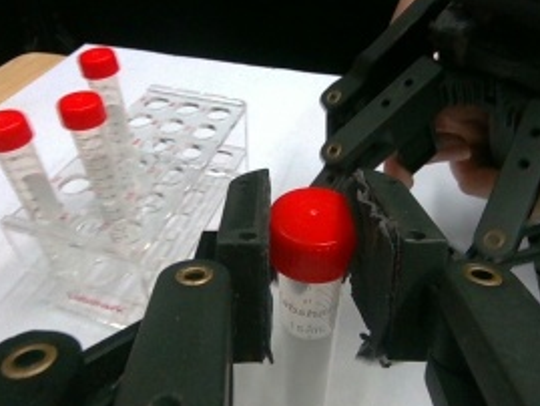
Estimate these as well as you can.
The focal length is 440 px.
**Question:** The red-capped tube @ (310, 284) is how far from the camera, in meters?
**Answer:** 0.090 m

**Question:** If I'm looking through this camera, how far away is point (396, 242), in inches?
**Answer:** 3.0 in

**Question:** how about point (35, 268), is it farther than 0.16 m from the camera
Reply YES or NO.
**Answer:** YES

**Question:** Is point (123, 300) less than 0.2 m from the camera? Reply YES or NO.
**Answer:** NO

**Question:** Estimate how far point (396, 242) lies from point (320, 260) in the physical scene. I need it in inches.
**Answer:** 0.7 in

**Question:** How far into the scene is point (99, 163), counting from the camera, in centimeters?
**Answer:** 21.9 cm

